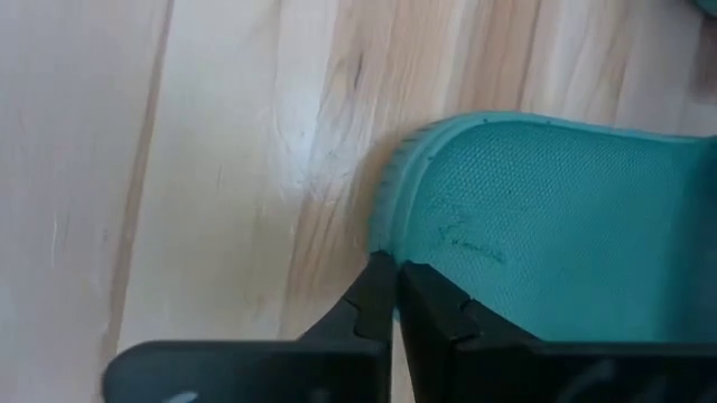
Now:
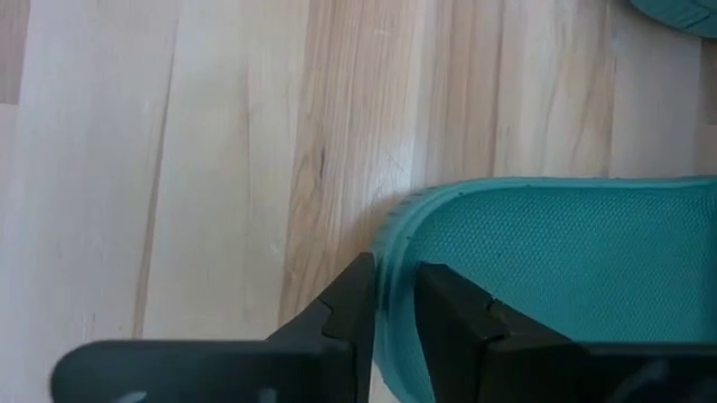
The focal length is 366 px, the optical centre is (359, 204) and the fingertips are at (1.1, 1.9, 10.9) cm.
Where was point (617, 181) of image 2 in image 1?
[620, 131]
